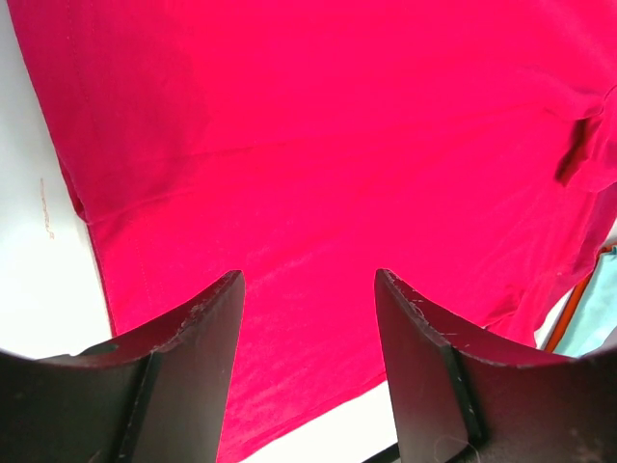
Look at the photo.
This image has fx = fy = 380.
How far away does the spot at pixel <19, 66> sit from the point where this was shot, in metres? About 0.121 m.
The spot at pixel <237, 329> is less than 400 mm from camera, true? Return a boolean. True
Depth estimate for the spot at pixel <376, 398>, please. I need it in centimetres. Close to 35.6 cm.
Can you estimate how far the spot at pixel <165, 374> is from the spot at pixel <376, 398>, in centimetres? They're about 32.5 cm apart.
